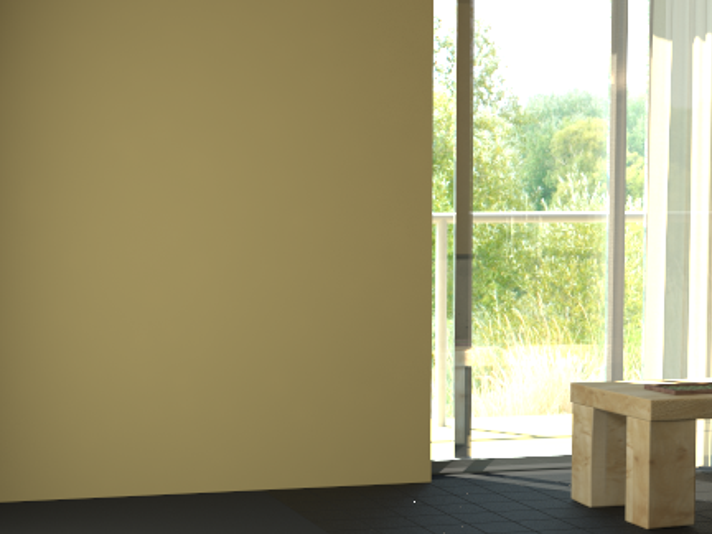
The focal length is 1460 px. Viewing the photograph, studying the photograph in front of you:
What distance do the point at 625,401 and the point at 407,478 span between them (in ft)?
3.18

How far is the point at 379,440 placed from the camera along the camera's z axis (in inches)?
209

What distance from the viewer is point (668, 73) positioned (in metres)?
5.58

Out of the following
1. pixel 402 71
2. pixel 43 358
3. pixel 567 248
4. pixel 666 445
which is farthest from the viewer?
pixel 567 248

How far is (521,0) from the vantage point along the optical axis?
5.62m

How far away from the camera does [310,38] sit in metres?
5.17

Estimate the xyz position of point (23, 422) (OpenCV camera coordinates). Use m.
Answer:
(-1.13, 0.53, 4.88)

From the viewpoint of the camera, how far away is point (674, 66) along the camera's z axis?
18.4 feet

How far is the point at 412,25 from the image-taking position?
5298mm

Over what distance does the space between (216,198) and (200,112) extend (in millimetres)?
301

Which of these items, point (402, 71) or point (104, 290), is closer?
point (104, 290)

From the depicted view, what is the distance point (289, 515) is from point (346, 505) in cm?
26

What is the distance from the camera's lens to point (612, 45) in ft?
18.8

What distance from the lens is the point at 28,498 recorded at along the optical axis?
489 cm

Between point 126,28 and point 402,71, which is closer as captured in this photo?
point 126,28

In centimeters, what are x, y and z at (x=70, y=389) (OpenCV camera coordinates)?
(-98, 42, 493)

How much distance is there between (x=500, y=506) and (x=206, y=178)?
1.49 meters

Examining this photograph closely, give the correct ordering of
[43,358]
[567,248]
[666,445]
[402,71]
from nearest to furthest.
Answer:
[666,445]
[43,358]
[402,71]
[567,248]

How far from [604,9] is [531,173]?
2.25 ft

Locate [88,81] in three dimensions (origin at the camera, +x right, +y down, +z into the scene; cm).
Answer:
(-91, -63, 492)

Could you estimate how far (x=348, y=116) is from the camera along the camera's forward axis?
5231mm

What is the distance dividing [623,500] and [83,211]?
6.74ft
